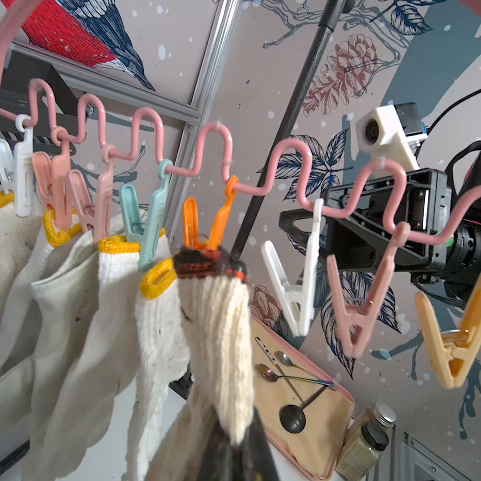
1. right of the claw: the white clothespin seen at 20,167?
No.
